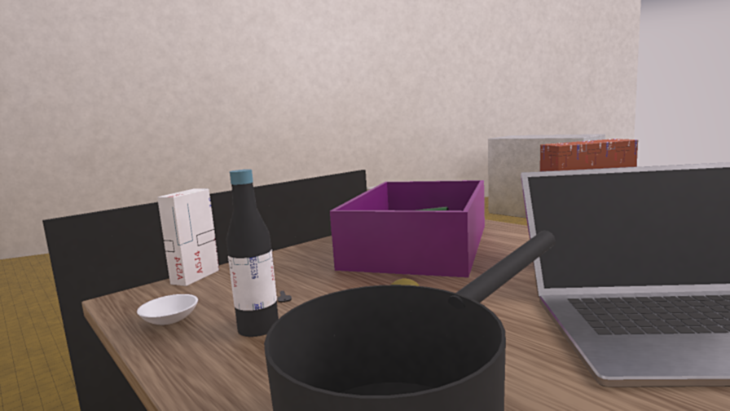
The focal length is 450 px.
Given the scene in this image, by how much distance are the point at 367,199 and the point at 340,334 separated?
1.987 feet

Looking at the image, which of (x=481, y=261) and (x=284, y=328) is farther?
(x=481, y=261)

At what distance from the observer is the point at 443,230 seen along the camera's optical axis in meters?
0.810

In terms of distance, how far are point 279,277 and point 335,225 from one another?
0.148 metres

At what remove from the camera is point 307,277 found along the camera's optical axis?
2.841ft

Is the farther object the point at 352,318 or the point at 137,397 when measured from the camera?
the point at 137,397

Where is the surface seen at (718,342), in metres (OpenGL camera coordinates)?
(0.407, -0.158, -0.523)

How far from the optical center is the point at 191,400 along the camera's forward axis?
49.7cm

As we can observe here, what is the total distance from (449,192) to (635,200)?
49.4 cm

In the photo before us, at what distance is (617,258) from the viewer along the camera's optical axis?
69.4cm

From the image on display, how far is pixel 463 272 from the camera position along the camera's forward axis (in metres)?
0.814

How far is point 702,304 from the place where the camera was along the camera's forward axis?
620 millimetres

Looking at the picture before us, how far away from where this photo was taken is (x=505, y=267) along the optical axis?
1.590 ft

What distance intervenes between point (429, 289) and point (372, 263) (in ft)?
1.325

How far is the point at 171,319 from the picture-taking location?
679mm

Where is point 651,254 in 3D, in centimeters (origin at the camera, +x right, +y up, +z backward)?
(43.6, -7.4, -69.1)

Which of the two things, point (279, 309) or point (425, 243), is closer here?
point (279, 309)
